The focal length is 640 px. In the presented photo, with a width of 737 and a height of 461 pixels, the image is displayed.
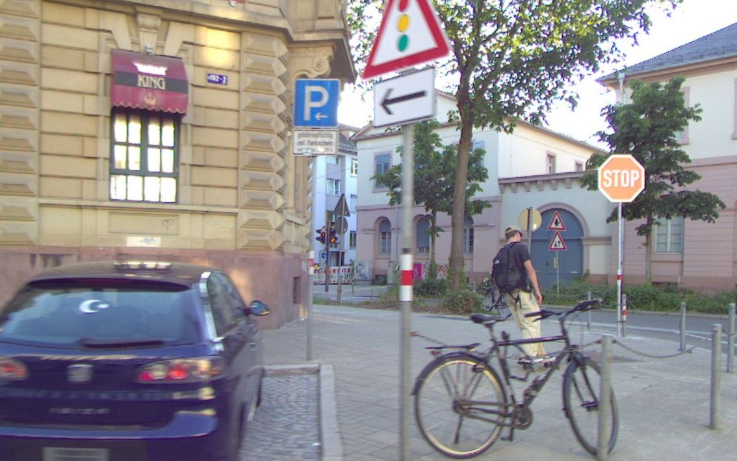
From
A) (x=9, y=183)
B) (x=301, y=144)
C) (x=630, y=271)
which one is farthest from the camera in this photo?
(x=630, y=271)

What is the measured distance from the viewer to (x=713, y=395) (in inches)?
235

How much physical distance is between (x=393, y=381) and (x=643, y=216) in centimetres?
2019

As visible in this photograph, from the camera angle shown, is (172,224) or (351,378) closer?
(351,378)

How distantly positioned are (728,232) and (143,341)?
2924 cm

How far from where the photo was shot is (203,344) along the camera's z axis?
3.39 m

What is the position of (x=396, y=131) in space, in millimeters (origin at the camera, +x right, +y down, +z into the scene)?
(171, -632, 4376)

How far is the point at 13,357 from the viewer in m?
3.24

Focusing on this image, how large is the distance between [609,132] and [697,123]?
6300 millimetres

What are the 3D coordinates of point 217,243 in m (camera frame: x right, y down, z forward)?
(-2.57, 0.20, 10.61)

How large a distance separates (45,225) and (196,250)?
2378mm

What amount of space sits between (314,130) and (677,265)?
2507 cm

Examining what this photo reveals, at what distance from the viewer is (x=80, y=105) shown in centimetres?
966

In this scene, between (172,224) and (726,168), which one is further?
(726,168)

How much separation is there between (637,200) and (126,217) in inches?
777

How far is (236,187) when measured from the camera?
10.8 metres

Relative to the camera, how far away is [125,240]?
976 centimetres

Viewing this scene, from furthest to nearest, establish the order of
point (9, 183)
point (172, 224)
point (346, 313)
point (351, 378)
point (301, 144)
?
point (346, 313)
point (172, 224)
point (9, 183)
point (301, 144)
point (351, 378)

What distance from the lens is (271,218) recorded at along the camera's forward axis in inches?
437

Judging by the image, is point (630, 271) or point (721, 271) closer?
point (721, 271)

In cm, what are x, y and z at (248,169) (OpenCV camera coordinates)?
(-207, -100, 1084)

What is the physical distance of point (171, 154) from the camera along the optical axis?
34.1 feet

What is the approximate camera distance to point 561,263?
32447mm
